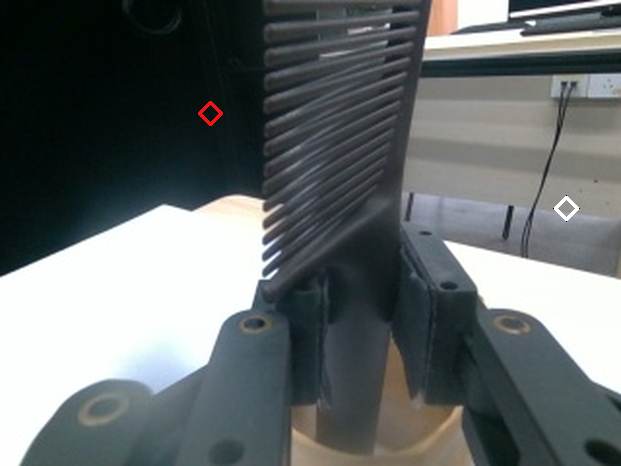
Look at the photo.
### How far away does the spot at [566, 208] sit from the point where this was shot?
1.24 m.

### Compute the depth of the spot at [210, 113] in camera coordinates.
1.48 m.

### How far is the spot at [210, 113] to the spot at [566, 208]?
1.19 m.

